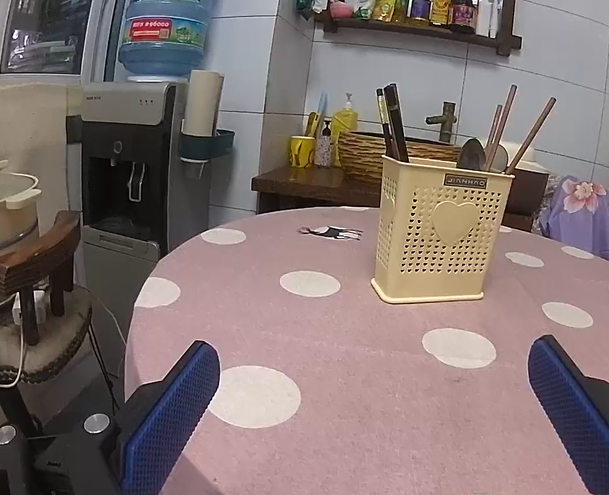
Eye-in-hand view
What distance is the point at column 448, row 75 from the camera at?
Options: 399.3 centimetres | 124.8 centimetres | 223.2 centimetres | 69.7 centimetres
124.8 centimetres

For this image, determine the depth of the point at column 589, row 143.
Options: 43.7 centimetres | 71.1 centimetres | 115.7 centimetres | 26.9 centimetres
115.7 centimetres

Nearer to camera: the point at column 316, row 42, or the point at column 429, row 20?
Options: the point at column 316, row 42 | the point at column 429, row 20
the point at column 429, row 20

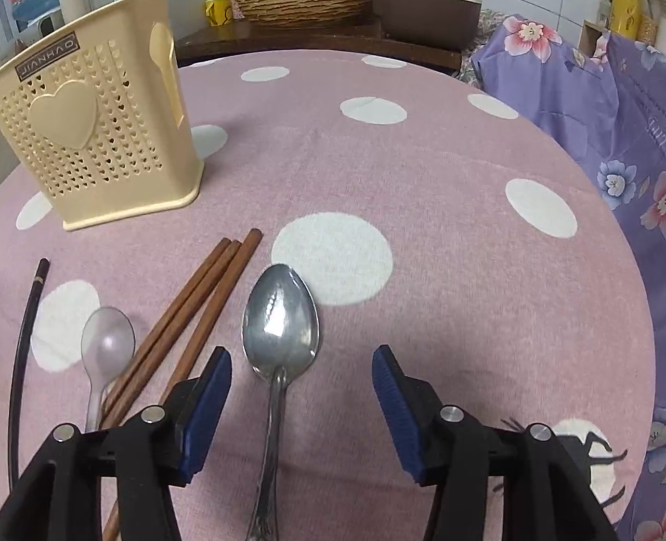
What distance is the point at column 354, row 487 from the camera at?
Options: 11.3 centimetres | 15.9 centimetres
11.3 centimetres

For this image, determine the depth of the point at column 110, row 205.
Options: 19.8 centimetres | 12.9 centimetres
19.8 centimetres

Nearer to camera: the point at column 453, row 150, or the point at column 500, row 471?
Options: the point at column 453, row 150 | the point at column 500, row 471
the point at column 500, row 471

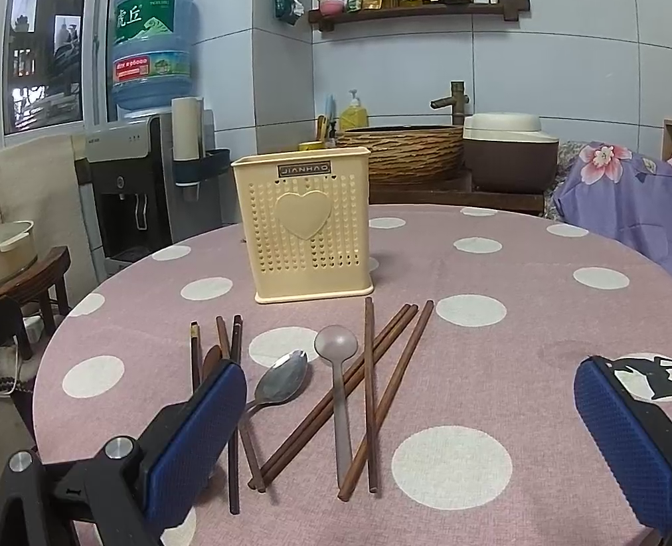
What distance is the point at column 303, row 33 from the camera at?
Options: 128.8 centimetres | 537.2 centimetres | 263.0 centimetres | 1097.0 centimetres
128.8 centimetres

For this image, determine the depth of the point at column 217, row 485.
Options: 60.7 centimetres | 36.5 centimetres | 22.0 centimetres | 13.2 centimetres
22.0 centimetres

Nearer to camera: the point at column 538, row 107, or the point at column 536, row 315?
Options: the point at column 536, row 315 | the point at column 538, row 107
the point at column 536, row 315

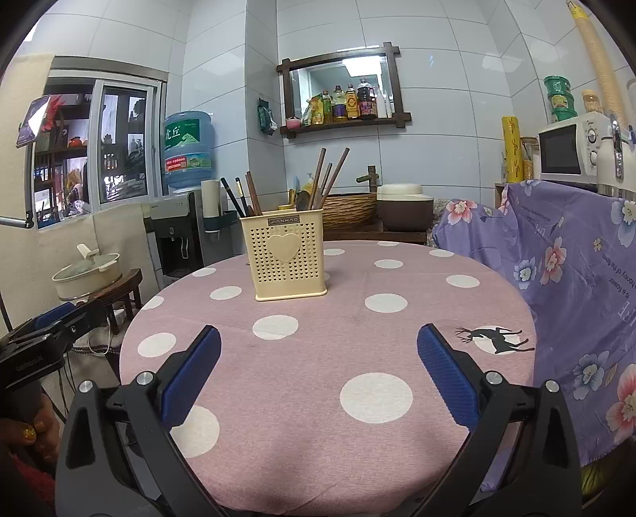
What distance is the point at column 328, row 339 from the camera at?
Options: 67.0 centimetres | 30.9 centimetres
30.9 centimetres

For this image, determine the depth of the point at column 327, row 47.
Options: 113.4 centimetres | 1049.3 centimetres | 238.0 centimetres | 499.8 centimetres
113.4 centimetres

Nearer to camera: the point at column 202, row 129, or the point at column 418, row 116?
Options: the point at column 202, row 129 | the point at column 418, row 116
the point at column 202, row 129

